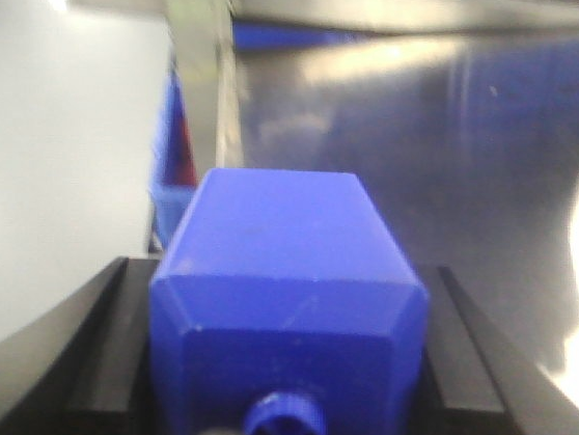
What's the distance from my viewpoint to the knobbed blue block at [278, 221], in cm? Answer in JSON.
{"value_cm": 10.2}

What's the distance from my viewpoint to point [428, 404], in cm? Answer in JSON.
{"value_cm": 8.0}

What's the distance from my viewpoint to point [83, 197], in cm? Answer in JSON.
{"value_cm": 139.5}

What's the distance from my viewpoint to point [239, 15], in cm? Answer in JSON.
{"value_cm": 50.7}

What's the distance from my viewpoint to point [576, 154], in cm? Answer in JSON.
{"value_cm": 41.1}

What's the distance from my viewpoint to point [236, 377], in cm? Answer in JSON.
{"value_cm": 7.8}

